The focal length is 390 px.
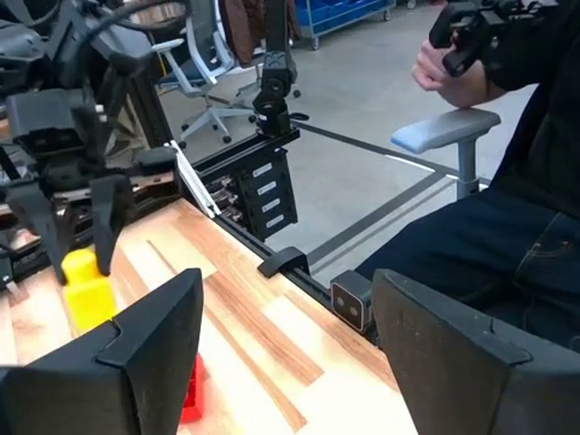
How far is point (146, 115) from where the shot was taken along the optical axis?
0.614 meters

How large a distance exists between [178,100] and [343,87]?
165.5 centimetres

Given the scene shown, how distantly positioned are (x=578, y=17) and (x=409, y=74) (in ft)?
10.656

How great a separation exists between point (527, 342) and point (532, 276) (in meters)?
0.686

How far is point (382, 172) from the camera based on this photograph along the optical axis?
232.8 centimetres

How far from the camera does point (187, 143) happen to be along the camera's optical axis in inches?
125.69

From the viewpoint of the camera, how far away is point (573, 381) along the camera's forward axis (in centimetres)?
5.0

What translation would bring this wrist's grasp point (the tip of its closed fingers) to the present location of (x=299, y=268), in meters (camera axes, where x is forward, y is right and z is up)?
(0.402, 0.010, -0.047)

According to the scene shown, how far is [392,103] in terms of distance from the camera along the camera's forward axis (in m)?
3.164

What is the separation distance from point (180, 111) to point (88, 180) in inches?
142.84

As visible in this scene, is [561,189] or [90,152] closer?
[90,152]

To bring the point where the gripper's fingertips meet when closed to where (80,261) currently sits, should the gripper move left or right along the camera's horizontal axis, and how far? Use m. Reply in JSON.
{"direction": "left", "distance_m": 0.161}

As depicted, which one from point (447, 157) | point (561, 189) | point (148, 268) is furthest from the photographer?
point (447, 157)

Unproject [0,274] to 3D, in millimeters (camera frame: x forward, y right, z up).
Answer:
(567, -451, -89)

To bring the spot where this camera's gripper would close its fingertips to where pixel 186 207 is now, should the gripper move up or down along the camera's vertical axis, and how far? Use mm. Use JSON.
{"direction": "up", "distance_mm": 38}

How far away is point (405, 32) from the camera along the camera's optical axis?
191.48 inches

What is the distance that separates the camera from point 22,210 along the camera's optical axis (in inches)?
11.58

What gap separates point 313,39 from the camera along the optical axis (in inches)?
188.36

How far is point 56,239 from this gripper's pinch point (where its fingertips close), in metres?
0.257

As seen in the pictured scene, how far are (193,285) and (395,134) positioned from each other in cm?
85.0

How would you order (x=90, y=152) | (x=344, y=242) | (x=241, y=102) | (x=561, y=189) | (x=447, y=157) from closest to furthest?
1. (x=90, y=152)
2. (x=561, y=189)
3. (x=344, y=242)
4. (x=447, y=157)
5. (x=241, y=102)

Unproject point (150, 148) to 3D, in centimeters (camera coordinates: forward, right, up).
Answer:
(62.5, -23.0, 11.4)

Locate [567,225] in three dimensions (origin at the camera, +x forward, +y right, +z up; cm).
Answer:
(65.9, 44.0, -1.3)

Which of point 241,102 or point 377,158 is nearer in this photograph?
point 377,158

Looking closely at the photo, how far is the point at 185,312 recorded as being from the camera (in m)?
0.083

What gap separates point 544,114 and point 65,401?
887mm
